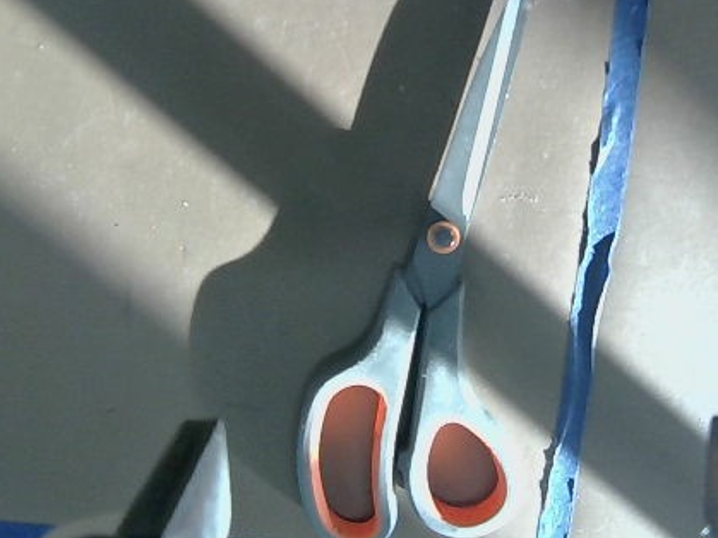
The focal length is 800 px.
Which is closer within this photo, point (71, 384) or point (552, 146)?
point (552, 146)

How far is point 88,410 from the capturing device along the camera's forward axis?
282mm

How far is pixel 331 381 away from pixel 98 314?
81 mm

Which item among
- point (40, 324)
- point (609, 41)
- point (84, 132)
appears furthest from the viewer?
point (40, 324)

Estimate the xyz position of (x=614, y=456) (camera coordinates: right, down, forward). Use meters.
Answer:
(0.088, 0.064, 0.273)

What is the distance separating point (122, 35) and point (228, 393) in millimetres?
120

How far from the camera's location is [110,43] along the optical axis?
0.805 feet

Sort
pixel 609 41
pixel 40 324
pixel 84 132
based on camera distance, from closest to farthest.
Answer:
pixel 609 41 → pixel 84 132 → pixel 40 324

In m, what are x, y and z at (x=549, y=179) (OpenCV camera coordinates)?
(0.059, -0.028, 0.247)

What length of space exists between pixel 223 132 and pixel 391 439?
0.112m

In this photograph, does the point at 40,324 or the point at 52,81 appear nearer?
the point at 52,81

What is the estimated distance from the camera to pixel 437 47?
23.8 centimetres

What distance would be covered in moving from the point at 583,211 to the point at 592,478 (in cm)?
9.5

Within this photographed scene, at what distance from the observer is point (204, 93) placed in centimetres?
24.8

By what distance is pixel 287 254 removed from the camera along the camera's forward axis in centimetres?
26.1

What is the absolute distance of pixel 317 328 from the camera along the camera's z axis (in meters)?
0.267

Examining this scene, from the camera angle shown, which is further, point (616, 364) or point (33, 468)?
point (33, 468)

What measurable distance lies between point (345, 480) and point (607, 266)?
0.112m

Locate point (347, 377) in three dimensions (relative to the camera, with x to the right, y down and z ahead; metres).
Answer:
(-0.004, 0.035, 0.258)

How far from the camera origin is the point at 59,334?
0.275m

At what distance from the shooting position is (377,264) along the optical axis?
25.9 cm

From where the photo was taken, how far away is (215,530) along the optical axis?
130mm

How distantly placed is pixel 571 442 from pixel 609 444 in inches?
0.51
